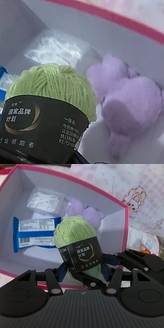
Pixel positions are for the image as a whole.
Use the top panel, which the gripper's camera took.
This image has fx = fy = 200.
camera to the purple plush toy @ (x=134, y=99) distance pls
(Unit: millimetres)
Roughly 228 millimetres from the viewpoint.
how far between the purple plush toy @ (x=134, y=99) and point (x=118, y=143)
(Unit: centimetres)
5.1 centimetres or so.
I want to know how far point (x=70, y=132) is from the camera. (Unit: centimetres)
12.5 centimetres from the camera.
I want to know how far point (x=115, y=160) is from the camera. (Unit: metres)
Roughly 0.229 metres from the viewpoint.
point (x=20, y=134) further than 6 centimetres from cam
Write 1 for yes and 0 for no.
1
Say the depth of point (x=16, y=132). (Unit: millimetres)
Roughly 117 millimetres from the viewpoint.
